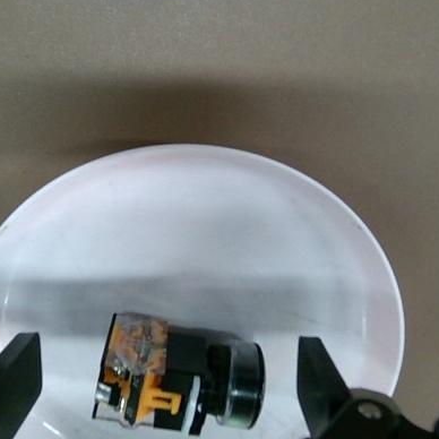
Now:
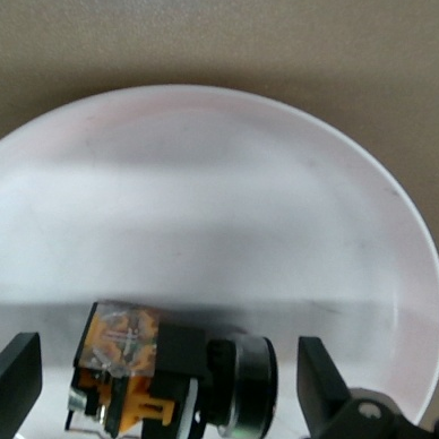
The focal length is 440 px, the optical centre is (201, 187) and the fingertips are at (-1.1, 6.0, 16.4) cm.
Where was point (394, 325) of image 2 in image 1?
[363, 333]
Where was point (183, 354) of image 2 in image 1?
[188, 356]
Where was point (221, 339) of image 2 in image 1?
[218, 345]
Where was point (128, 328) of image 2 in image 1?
[142, 335]
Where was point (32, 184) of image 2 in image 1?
[64, 217]
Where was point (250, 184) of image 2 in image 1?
[243, 218]
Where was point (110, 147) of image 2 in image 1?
[129, 187]
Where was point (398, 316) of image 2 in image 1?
[366, 325]
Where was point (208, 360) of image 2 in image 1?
[208, 361]
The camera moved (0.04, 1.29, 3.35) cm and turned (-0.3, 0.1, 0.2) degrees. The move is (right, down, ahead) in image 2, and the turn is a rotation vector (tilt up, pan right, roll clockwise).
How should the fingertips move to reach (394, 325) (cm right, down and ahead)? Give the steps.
In image 1: (363, 333)
Lens distortion: small
With the camera's turn undone = (363, 333) rotated by (0.3, -0.1, -0.2) degrees = (362, 330)
Shift in x = 362 - 394 = -32 px
Pixels from centre = 362 - 201 = 161 px
Depth = (focal length × move right - pixels from centre × move ahead) / shift = (440 × 0.04 - 161 × 3.35) / (-32) = (17.6 - 539.35) / (-32) = -521.75 / (-32) = 16.3 cm
Right of the camera = (x - centre x) × depth / focal length = (394 - 201) × 16.3 / 440 = 7.1 cm
Down from the camera = (y - centre y) × depth / focal length = (325 - 187) × 16.3 / 440 = 5.1 cm
From the fingertips = (right, down, depth) - fingertips = (7.1, 5.1, 16.3) - (-1.1, 6.0, 16.4) = (8.2, -0.9, -0.1) cm
Would the fingertips close on that exact spot? no
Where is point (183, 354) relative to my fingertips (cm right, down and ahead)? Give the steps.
In image 1: (188, 356)
Lens distortion: small
With the camera's turn undone = (188, 356) rotated by (0.3, -0.1, -0.2) degrees = (188, 353)
Shift in x = 188 - 183 = 5 px, too small to triangulate
Estimated depth ≈ 14.5 cm
Right of the camera = (x - centre x) × depth / focal length = (183 - 201) × 14.5 / 440 = -0.6 cm
Down from the camera = (y - centre y) × depth / focal length = (354 - 187) × 14.5 / 440 = 5.5 cm
From the fingertips = (right, down, depth) - fingertips = (-0.6, 5.5, 14.5) - (-1.1, 6.0, 16.4) = (0.5, -0.5, -1.9) cm
Would the fingertips close on that exact spot? yes
